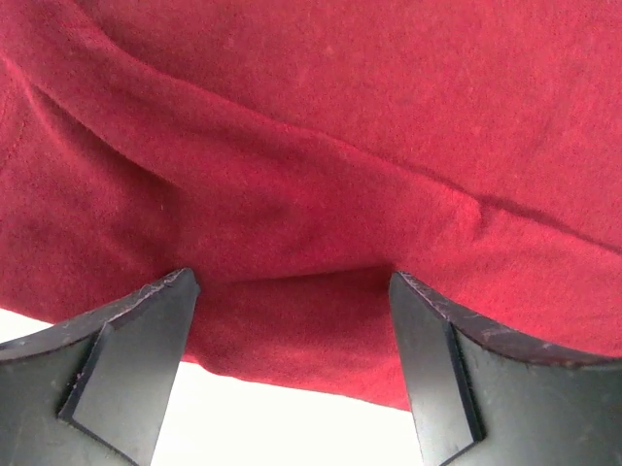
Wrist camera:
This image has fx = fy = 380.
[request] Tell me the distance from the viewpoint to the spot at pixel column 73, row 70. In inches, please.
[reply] Around 4.5 inches.
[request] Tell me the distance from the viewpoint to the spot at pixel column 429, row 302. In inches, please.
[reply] Around 4.2 inches.
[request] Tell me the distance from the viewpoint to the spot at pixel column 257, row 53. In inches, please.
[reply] Around 4.8 inches.
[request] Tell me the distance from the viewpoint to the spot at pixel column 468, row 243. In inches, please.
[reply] Around 5.8 inches.
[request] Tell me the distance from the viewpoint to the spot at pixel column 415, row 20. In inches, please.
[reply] Around 4.8 inches.
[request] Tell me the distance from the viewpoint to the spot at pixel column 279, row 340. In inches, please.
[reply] Around 6.0 inches.
